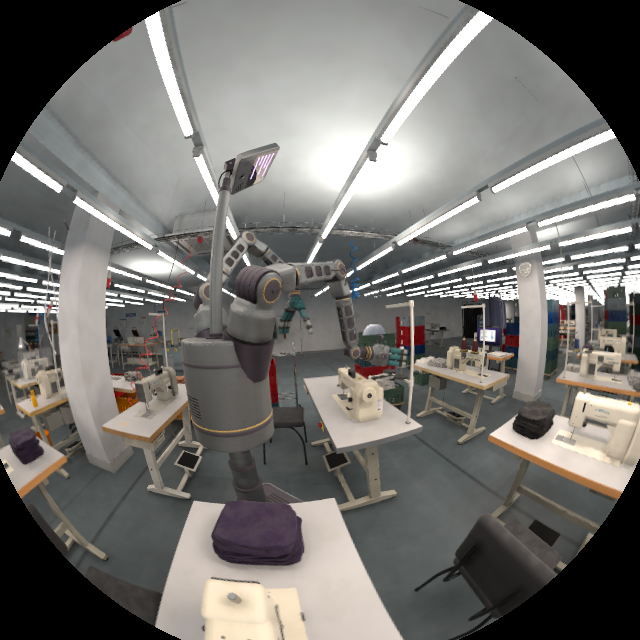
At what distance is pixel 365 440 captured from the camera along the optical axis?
3.283ft

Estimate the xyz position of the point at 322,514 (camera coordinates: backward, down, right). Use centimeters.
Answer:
(-50.5, 67.1, 0.9)

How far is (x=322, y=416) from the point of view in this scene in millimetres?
1344

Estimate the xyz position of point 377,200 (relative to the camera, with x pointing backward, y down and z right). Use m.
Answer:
(-2.446, -1.612, 0.775)

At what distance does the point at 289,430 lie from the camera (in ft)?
8.037

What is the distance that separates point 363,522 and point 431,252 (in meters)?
5.185

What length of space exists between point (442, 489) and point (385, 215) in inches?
137.55

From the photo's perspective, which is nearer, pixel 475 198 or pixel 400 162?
pixel 475 198

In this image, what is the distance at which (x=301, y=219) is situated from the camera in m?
3.030

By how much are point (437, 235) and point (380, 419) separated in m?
3.773

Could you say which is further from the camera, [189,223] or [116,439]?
[189,223]

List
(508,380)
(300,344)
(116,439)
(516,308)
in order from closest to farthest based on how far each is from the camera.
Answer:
(116,439)
(508,380)
(516,308)
(300,344)

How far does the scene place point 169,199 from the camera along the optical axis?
1.847 m

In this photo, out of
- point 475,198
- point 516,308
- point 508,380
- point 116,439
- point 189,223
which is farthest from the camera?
point 516,308

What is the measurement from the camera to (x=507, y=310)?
11.740 meters

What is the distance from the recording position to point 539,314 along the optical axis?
188.7 centimetres

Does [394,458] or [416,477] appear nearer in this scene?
[416,477]

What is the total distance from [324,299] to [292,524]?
8584 millimetres

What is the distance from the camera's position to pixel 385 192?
2.231 meters

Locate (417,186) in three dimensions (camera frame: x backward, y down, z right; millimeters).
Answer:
(-2005, -1624, 1186)

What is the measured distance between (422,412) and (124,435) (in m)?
3.255

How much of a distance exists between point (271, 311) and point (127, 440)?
1.381m

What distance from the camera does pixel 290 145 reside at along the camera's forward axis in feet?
4.649
